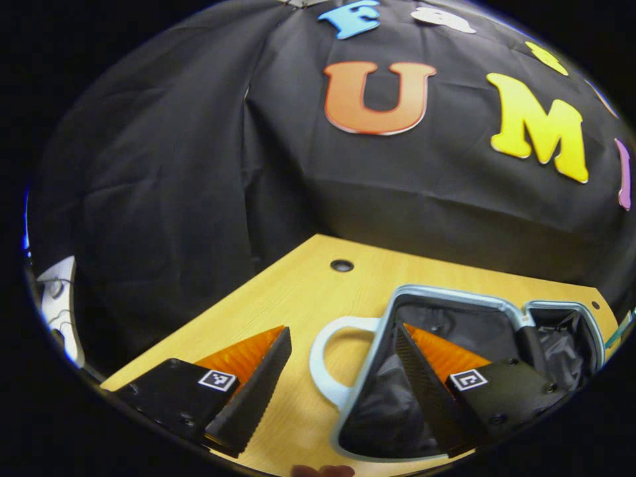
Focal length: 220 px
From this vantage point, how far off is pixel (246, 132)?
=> Looks like 52.2 centimeters.
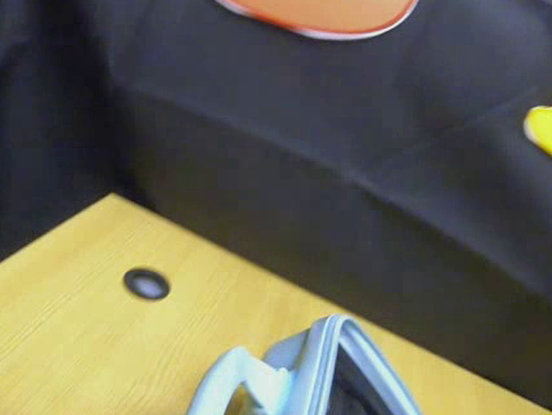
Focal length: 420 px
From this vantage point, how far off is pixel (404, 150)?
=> Looks like 43.9 centimeters.
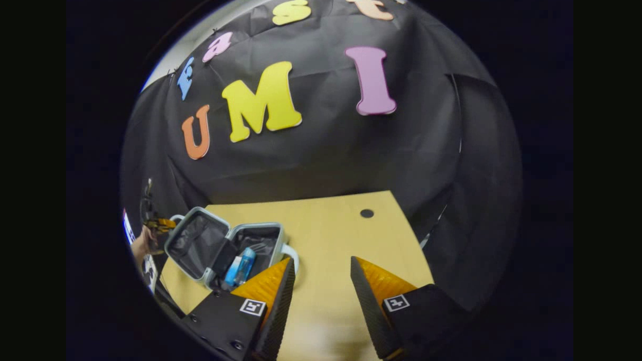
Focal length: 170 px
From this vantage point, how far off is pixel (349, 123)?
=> Looks like 68.3 centimeters.
